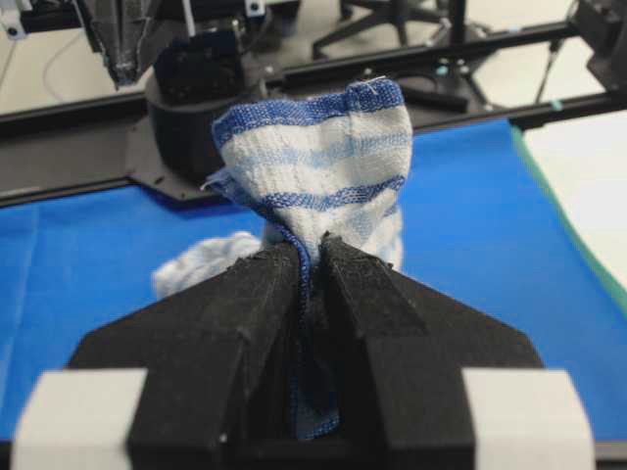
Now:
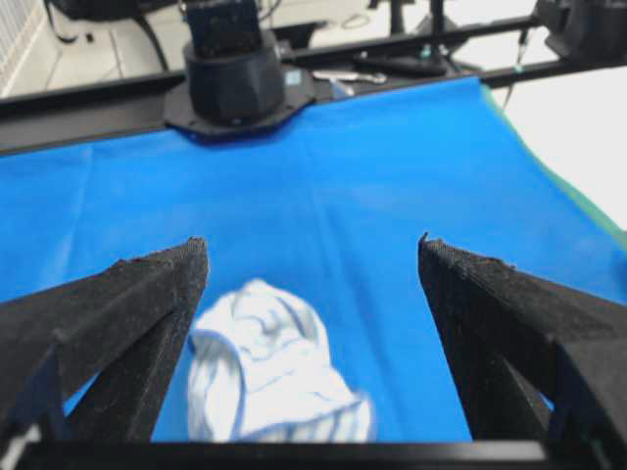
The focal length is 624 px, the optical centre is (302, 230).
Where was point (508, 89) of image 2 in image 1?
[540, 129]
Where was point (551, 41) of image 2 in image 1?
[594, 66]
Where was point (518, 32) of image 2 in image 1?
[550, 41]
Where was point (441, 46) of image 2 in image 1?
[460, 61]
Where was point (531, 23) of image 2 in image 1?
[566, 33]
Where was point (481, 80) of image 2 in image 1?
[511, 121]
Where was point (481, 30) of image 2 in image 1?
[508, 40]
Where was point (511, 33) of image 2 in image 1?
[543, 43]
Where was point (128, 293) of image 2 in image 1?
on the gripper
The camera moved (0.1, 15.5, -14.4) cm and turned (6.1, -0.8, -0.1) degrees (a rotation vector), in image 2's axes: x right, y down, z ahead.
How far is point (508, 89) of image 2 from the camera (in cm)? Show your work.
Match in image 1: (540, 129)
Lens distortion: small
Corrected for the turn = (540, 129) rotated by (-6.1, 0.8, 0.1) degrees = (547, 196)
Disparity in y = 196 - 89 = 107 px
Pixels from centre = 196 - 230 = -34 px
Depth = (focal length * move down - pixels from centre * move ahead) / disparity = (624 * 15.5 - (-34) * (-14.4)) / 107 = (9672 - 489.6) / 107 = 9182.4 / 107 = 85.8 cm
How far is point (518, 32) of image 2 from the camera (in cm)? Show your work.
Match in image 1: (550, 41)
Lens distortion: small
Corrected for the turn = (550, 41) rotated by (-6.1, 0.8, 0.1) degrees = (554, 111)
Disparity in y = 111 - 32 = 79 px
Pixels from centre = 111 - 230 = -119 px
Depth = (focal length * move down - pixels from centre * move ahead) / disparity = (624 * 15.5 - (-119) * (-14.4)) / 79 = (9672 - 1713.6) / 79 = 7958.4 / 79 = 100.7 cm
